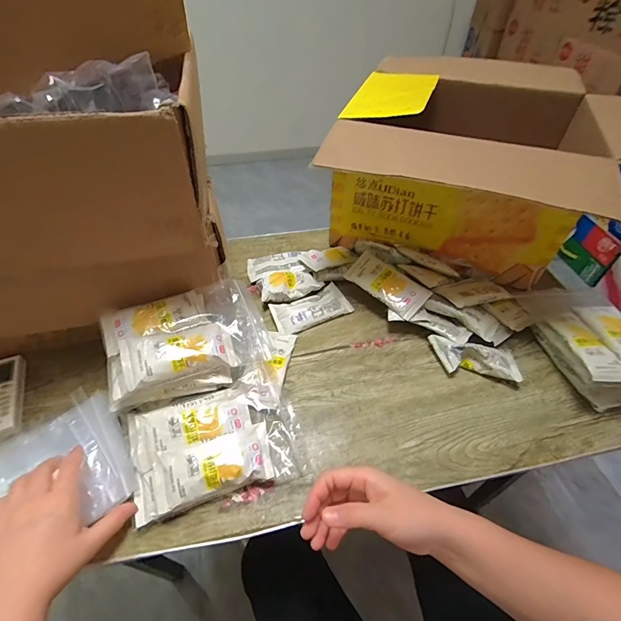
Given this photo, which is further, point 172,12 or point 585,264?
point 585,264

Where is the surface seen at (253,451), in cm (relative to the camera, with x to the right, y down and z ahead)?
(-7.0, 17.1, 43.8)

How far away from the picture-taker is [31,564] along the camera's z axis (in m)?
0.323

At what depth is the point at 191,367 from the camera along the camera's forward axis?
18.21 inches

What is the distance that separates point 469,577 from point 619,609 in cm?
12.1

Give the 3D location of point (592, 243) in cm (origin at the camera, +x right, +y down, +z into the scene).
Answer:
(129.3, -30.8, 165.4)

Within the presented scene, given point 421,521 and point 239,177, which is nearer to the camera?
point 421,521

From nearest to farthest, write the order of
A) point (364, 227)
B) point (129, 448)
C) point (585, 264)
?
point (129, 448), point (364, 227), point (585, 264)

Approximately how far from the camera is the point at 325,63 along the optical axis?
173.8 cm

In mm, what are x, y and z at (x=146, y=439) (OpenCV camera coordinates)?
(-200, 158, 441)

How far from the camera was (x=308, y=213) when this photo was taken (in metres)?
2.261

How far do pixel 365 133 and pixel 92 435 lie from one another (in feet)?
1.843

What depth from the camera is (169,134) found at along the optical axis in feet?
1.111

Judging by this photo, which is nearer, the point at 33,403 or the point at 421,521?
the point at 421,521

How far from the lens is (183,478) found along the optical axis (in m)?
0.412

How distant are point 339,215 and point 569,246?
1644 millimetres

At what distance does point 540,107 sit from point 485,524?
0.685 m

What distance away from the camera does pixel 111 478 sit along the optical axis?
1.418 feet

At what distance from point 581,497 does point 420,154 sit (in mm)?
1169

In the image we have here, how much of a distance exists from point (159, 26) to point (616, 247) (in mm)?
1878

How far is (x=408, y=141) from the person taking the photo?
540 millimetres

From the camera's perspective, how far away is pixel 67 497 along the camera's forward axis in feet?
1.200

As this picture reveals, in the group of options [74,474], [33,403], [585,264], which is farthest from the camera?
[585,264]
